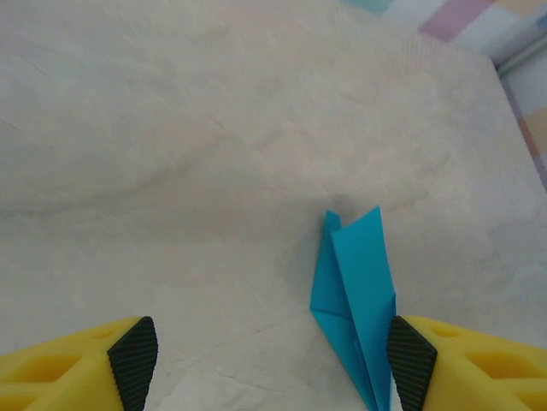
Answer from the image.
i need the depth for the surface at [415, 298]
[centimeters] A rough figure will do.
approximately 36 cm

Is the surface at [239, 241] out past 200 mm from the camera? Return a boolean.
true

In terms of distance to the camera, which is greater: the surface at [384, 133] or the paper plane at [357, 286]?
the surface at [384, 133]

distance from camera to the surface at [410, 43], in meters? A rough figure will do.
approximately 0.55 m

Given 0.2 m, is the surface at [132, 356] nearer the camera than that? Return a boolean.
true

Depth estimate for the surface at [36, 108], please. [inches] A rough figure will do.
approximately 10 in

